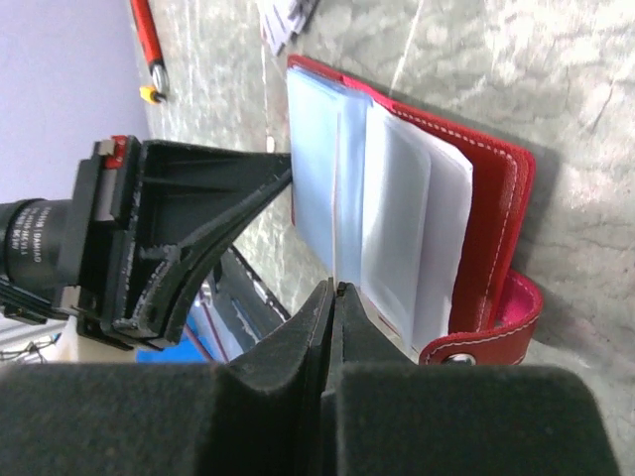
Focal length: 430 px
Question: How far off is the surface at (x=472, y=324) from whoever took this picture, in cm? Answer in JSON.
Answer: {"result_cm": 15.0}

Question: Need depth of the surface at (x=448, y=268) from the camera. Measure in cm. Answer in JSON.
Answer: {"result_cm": 15.1}

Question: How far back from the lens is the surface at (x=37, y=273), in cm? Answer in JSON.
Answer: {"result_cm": 21.4}

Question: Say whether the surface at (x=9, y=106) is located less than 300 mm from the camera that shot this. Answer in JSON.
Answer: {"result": false}

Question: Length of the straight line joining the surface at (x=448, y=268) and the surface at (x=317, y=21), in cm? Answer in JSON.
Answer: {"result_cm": 13.7}

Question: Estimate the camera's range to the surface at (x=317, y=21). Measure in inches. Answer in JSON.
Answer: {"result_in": 8.2}

